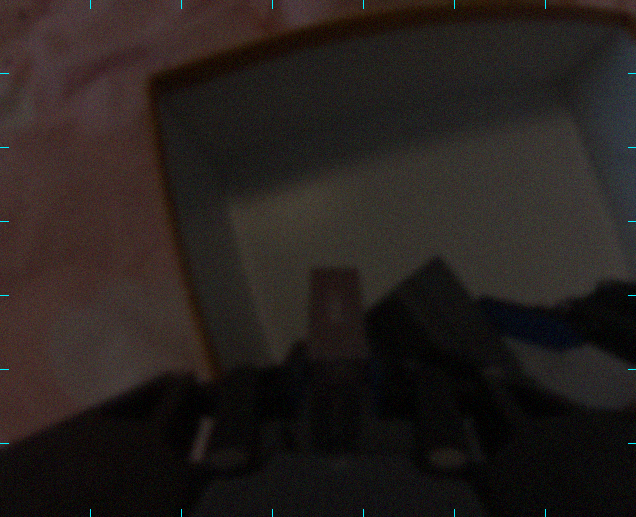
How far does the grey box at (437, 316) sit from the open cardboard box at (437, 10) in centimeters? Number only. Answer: 14.5
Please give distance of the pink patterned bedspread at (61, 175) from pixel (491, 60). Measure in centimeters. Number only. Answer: 28.7
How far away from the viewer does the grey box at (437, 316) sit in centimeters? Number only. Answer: 16.3
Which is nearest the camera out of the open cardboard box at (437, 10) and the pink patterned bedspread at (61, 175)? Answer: open cardboard box
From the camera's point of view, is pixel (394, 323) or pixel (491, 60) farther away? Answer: pixel (491, 60)
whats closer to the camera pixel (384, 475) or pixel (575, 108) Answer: pixel (384, 475)
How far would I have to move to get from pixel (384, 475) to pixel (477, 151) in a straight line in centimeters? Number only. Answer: 25.3
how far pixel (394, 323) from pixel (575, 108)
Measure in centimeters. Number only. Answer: 25.7
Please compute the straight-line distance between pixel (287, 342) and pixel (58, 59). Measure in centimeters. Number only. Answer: 28.4
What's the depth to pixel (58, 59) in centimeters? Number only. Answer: 21.0
